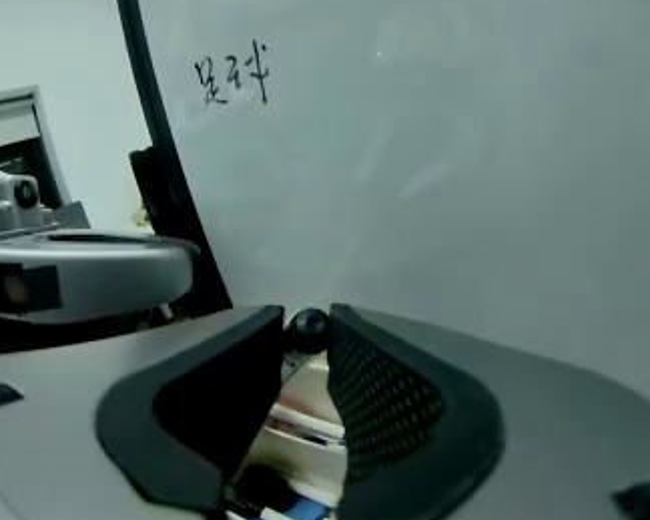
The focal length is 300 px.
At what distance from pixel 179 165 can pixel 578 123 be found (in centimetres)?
20.9

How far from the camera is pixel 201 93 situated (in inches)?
5.48

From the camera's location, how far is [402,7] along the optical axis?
0.280 feet

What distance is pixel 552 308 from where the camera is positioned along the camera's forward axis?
13.3cm

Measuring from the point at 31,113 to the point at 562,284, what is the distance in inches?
100.29

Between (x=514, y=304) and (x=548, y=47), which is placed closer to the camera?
(x=548, y=47)

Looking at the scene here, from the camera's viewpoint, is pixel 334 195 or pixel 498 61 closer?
pixel 498 61

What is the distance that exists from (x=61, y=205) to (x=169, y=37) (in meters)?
2.319

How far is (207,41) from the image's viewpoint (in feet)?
0.396

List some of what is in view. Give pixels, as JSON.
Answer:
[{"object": "blue-capped marker", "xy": [305, 516]}]

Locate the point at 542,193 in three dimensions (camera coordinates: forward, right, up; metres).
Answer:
(0.107, 0.088, 0.021)

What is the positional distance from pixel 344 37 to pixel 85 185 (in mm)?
2275

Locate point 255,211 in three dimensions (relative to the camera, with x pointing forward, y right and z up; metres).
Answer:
(0.168, -0.039, 0.026)

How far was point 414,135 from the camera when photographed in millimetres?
113

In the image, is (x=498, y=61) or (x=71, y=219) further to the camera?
(x=71, y=219)

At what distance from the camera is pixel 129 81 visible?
5.765 ft

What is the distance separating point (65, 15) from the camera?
1.206 meters

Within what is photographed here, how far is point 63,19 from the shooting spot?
1.207 meters
